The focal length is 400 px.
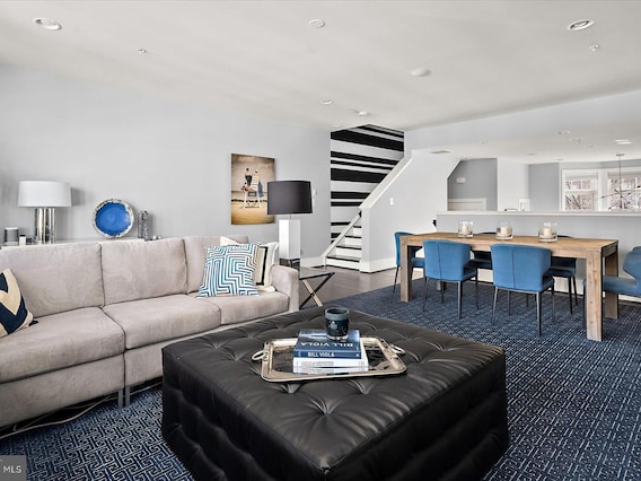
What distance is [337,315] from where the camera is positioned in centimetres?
174

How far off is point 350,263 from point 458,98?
10.9 ft

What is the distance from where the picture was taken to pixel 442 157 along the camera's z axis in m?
8.30

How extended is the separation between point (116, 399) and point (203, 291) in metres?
0.92

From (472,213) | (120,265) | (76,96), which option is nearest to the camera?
(120,265)

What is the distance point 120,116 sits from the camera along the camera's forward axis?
4.72 meters

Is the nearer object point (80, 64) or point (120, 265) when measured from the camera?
point (120, 265)

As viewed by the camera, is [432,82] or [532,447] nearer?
[532,447]

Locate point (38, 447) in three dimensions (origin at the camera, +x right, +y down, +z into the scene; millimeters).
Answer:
(-1317, 968, 1817)

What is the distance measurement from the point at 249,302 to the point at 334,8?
2217mm

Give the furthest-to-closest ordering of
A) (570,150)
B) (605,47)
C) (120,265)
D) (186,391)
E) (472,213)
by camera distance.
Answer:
(570,150), (472,213), (605,47), (120,265), (186,391)

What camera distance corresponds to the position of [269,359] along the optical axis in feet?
5.34

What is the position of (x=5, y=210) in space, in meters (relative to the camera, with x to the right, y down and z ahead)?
(-3.24, -0.31, 3.98)

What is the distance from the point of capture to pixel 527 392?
7.85 ft

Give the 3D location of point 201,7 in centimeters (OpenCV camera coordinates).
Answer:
(-85, -166, 280)

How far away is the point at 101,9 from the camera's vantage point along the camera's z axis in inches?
110

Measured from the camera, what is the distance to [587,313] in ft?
11.2

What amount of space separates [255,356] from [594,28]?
366 centimetres

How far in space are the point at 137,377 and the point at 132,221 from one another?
295cm

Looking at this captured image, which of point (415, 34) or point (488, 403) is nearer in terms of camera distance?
point (488, 403)

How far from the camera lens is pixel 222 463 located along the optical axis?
141cm

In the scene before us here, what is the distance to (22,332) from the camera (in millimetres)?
2079

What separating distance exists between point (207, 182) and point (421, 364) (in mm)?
4669
